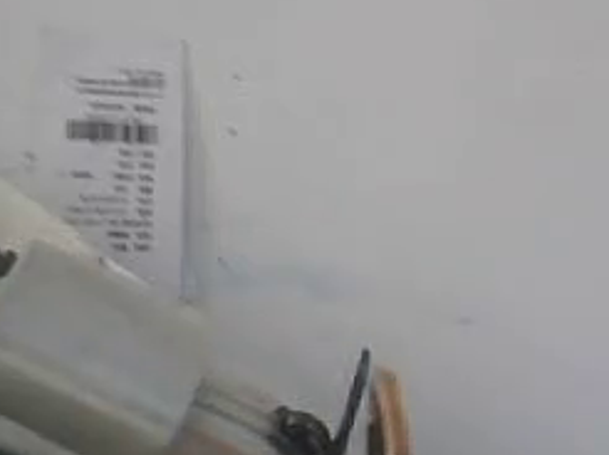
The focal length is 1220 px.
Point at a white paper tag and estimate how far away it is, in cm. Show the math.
Pixel: (105, 161)
Edge pixels: (29, 160), (185, 166)
Size in pixels = √((185 - 29)² + (166 - 160)²) = 156 px
Real size ≈ 5.1 cm
Depth = focal length · real size / size in pixels = 1220 · 5.1 / 156 = 39.9 cm
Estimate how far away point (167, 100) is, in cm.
43.4
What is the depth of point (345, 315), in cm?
42.0
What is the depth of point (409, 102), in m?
0.461
